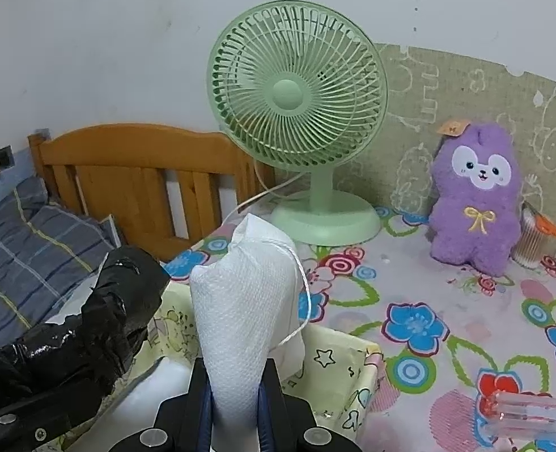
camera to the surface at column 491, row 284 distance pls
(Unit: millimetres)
~401 mm
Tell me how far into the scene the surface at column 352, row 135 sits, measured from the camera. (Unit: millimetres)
~394 mm
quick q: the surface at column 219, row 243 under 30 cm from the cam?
no
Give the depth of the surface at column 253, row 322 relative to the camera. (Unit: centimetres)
~9.8 cm
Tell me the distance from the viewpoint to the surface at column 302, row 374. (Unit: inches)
~8.4 in
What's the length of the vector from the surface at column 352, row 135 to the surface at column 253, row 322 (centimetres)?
~33.8 cm
